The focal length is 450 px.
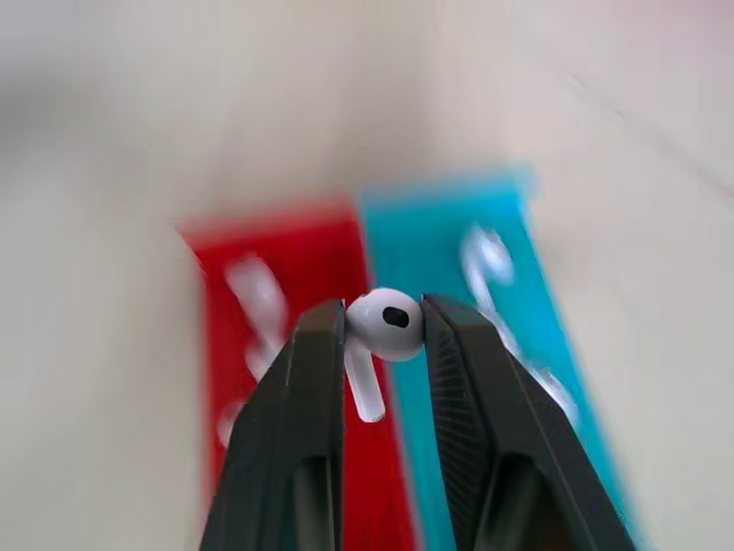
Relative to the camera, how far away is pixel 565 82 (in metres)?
0.27

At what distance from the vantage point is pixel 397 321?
0.10 metres

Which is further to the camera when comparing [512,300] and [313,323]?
[512,300]

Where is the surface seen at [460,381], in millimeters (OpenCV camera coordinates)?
(15, 16, 69)

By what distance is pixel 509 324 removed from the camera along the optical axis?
0.633 ft

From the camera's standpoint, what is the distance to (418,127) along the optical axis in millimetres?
268

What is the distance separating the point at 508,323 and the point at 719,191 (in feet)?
0.48

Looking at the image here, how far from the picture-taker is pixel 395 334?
97 millimetres

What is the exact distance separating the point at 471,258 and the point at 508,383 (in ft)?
0.47

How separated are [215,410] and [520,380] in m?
0.16

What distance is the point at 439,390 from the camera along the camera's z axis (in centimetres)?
8.2

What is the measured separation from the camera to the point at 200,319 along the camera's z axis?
21.3 centimetres

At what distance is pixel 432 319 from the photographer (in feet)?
0.29

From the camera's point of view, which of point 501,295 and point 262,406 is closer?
point 262,406

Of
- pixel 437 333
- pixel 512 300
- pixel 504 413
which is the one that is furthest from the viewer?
pixel 512 300

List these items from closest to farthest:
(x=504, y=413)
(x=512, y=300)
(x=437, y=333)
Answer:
1. (x=504, y=413)
2. (x=437, y=333)
3. (x=512, y=300)

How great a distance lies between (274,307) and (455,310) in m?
0.13

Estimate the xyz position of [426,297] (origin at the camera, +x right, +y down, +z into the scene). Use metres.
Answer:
(0.014, 0.005, 0.094)

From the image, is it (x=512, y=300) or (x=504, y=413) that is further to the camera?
(x=512, y=300)

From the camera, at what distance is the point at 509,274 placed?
0.20 meters

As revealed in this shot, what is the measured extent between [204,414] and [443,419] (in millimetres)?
146

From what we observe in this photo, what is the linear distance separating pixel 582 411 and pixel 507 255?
7.2 centimetres

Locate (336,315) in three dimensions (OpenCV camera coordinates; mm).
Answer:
(-4, 7, 85)
